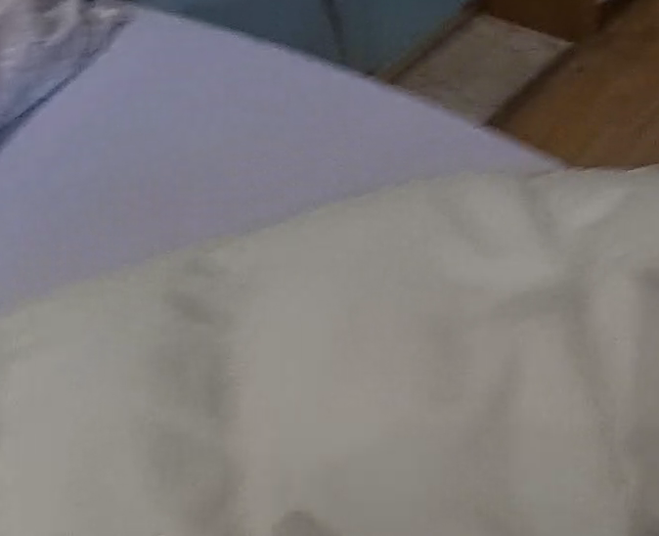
how far apart the surface at 207,81 and the surface at 400,47 Answer: 117.9 cm
i need the depth for the surface at 657,9 Answer: 135.0 cm
is the surface at 588,403 closer than 20 cm to the camera Answer: Yes
I need to know if the surface at 207,81 is closer than 22 cm to the camera. Answer: No
How far from the camera would you say the surface at 400,47 is? Answer: 137.6 cm
From this vantage point, how far off is the surface at 621,370? Answer: 12.1 cm
